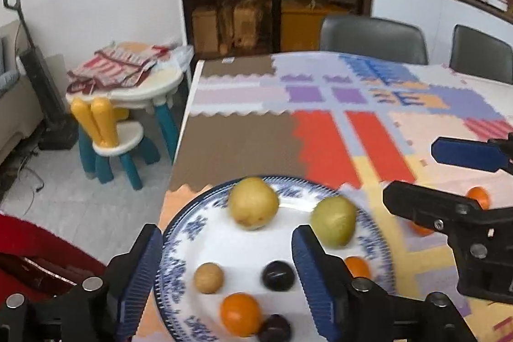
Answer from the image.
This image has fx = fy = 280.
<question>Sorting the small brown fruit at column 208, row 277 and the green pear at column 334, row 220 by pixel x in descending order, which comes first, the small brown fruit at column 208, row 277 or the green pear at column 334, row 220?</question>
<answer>The green pear</answer>
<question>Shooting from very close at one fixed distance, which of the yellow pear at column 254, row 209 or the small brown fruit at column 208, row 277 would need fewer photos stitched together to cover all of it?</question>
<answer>The small brown fruit</answer>
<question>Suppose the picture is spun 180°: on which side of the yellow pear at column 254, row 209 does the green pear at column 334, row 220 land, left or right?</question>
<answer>Left</answer>
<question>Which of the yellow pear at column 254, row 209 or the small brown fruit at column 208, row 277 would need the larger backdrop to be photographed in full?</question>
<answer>The yellow pear</answer>
